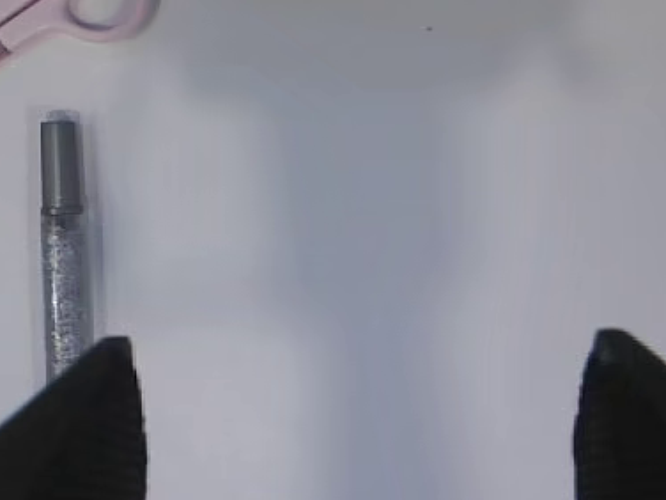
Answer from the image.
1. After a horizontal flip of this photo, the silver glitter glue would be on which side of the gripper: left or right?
Right.
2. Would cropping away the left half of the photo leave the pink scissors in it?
No.
